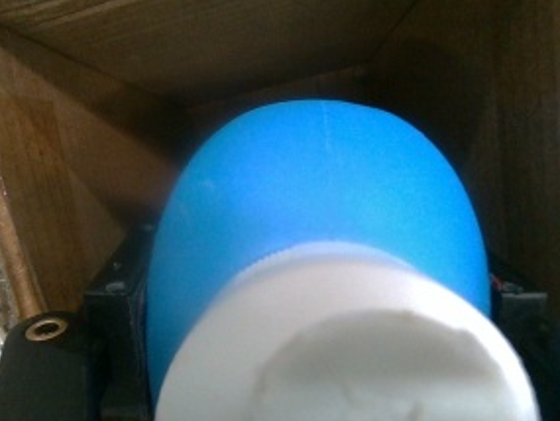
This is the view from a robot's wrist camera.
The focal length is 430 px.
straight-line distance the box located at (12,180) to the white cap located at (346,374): 0.064 m
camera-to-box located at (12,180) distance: 0.072 m
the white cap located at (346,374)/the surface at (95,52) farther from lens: the surface at (95,52)
